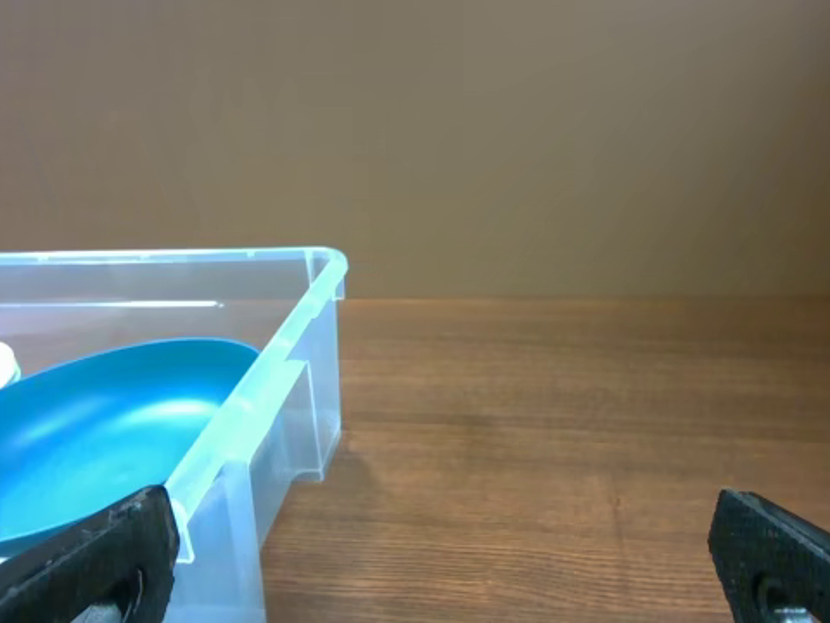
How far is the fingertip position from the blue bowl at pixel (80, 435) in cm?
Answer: Approximately 38.2 cm.
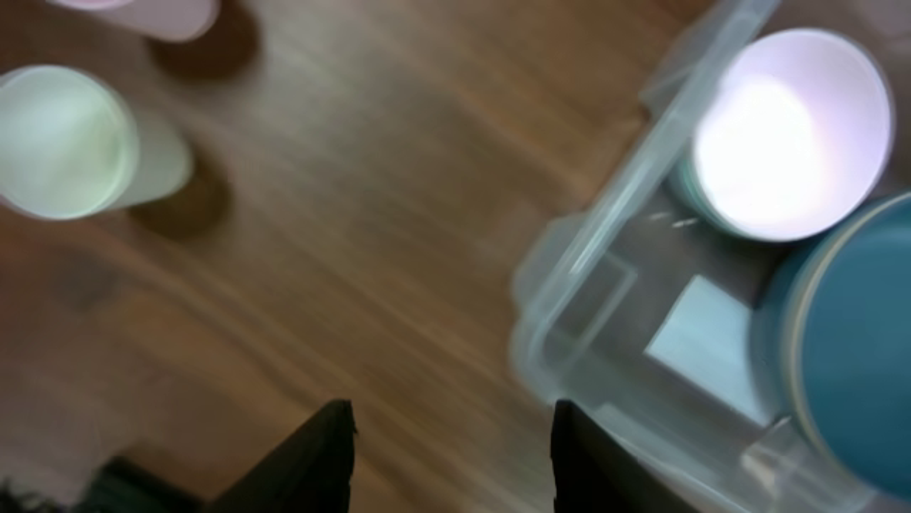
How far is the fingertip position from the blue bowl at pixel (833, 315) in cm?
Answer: Approximately 36.0 cm.
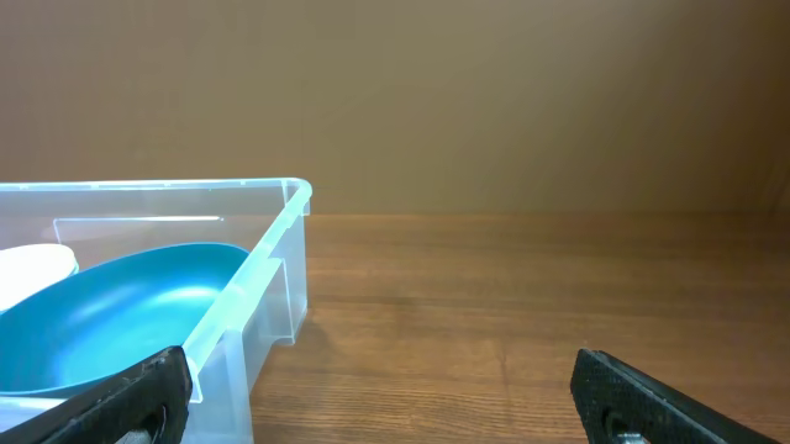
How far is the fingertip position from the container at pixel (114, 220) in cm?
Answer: Approximately 43.9 cm.
